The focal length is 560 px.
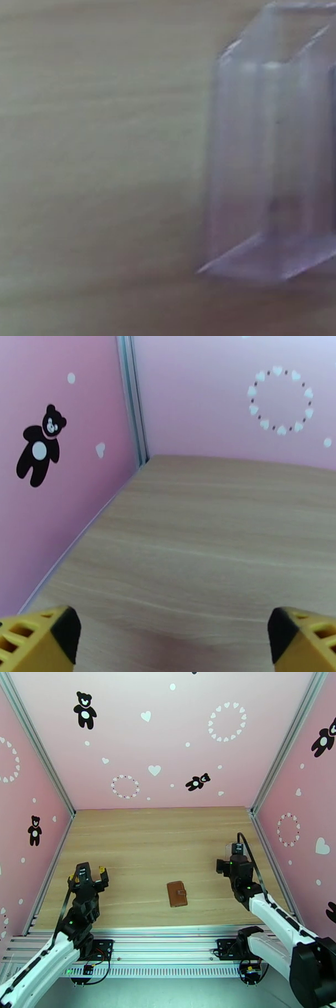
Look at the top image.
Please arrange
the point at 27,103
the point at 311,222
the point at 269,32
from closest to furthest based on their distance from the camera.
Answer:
1. the point at 311,222
2. the point at 27,103
3. the point at 269,32

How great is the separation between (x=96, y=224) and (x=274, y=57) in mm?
118

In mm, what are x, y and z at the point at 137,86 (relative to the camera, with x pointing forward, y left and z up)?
(255, 14, 37)

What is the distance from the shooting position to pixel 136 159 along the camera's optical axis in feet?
0.782

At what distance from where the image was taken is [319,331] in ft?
0.671

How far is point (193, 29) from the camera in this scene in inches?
10.65

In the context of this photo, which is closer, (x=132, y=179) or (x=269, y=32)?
(x=132, y=179)

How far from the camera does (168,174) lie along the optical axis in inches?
9.26

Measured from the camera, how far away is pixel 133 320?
20.7 centimetres

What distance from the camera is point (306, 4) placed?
280 millimetres

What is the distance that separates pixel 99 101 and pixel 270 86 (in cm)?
8.0

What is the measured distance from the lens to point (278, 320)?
0.678ft

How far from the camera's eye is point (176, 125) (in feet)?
0.806

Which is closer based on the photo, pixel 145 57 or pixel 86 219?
pixel 86 219

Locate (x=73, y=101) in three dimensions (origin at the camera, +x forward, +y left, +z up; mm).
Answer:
(251, 44, 30)

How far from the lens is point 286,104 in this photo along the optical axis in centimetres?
25.1

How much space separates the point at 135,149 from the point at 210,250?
0.055 metres

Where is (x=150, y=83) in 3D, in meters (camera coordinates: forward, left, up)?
(0.256, 0.008, 0.039)

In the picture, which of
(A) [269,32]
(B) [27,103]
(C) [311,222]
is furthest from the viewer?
(A) [269,32]

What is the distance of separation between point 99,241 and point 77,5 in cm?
12.7

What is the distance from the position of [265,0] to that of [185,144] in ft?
0.317

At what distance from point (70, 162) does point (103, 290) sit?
0.189 feet

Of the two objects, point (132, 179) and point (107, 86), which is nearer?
point (132, 179)
